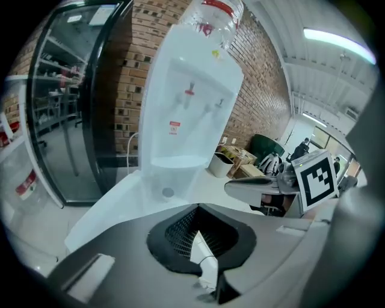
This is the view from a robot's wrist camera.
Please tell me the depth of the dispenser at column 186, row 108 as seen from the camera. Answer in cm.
Roughly 23.1 centimetres from the viewpoint.
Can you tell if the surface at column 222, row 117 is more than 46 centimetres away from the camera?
nope
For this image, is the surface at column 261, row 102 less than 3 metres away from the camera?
yep
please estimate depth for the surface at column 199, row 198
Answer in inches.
I'd say 28.0 inches.
